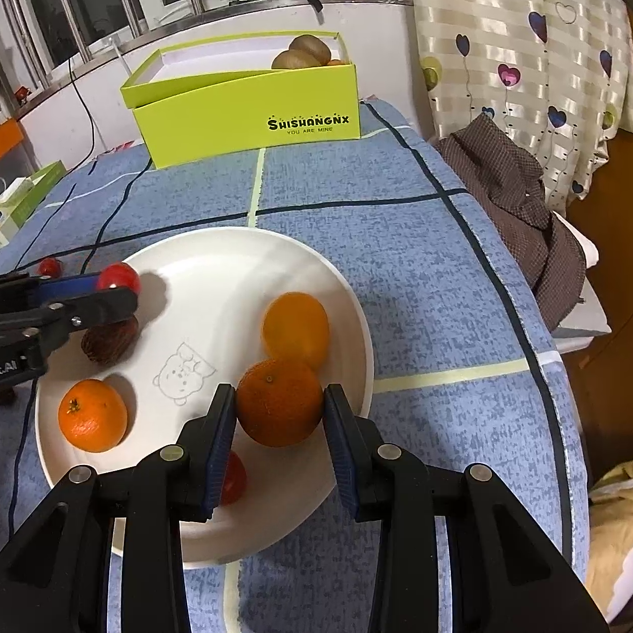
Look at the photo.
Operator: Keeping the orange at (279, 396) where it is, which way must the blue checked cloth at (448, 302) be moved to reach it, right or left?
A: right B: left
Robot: B: left
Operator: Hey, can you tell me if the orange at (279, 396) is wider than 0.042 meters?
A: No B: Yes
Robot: A: No
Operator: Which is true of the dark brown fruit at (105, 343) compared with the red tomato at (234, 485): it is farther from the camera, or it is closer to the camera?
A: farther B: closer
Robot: A: farther
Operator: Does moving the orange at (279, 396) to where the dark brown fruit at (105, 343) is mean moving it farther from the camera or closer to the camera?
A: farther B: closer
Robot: A: farther
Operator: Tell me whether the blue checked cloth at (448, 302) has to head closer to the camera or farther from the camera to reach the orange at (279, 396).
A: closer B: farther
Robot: A: closer
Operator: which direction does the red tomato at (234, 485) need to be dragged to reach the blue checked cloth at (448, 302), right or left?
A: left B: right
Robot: B: right
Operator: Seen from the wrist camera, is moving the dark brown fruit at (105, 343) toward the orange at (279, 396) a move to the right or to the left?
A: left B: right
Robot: B: right
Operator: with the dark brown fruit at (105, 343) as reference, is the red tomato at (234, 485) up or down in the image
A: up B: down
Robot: B: down
